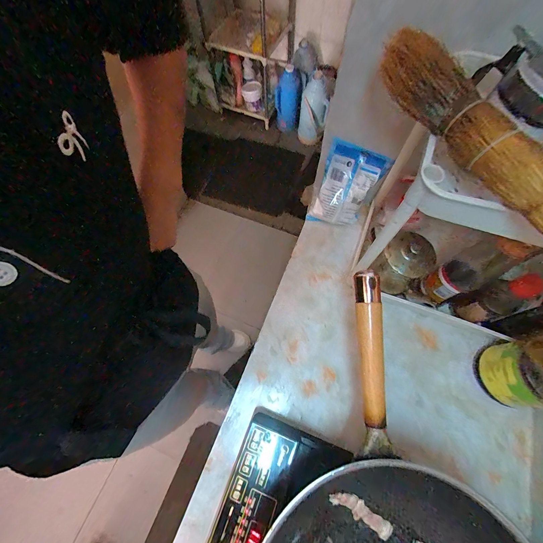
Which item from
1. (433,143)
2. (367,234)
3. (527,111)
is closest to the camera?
(527,111)

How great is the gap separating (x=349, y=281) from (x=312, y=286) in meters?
0.071

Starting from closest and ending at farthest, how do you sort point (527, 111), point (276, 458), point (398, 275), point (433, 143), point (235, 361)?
1. point (527, 111)
2. point (433, 143)
3. point (276, 458)
4. point (398, 275)
5. point (235, 361)

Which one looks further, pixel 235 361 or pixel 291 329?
pixel 235 361

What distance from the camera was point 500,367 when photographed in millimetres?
400

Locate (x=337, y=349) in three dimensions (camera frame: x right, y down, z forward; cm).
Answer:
(11.7, 13.8, 46.7)

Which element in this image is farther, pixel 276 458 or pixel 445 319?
pixel 445 319

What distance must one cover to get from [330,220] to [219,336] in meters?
0.721

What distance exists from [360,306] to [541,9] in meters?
0.325

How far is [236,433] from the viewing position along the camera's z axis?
439mm

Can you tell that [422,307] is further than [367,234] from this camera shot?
No

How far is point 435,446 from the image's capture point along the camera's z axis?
17.07 inches

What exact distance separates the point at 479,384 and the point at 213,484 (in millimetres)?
463

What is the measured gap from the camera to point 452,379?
44.9cm

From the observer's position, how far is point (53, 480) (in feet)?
3.460

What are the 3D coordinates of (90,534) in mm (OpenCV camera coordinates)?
(-605, 878, 878)

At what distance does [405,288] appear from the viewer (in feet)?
1.519

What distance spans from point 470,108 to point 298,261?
0.359 metres

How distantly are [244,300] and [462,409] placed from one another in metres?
0.960

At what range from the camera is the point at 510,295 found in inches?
15.75

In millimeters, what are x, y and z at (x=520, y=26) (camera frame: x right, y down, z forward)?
(252, -248, 266)

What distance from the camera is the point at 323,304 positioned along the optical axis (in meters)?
0.506

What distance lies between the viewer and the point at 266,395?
459mm
